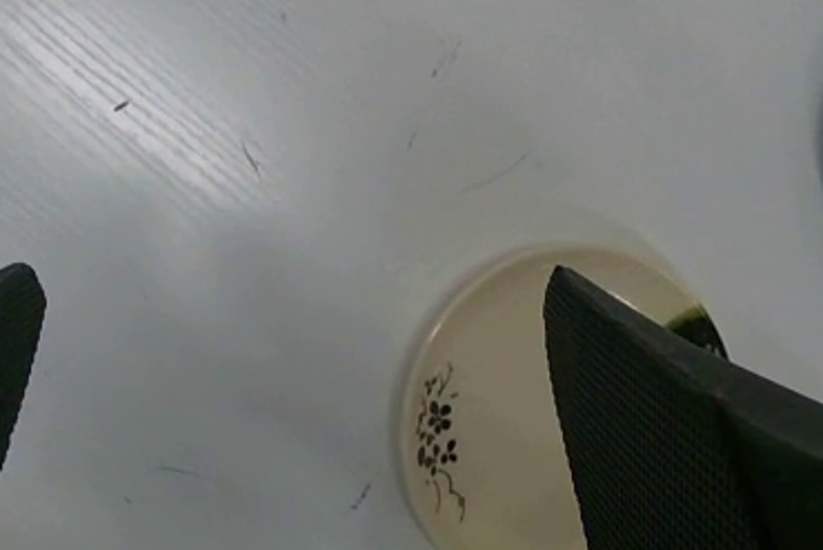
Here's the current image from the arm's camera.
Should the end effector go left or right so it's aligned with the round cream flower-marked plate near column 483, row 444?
right
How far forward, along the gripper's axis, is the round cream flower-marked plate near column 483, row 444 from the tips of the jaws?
6.7 centimeters
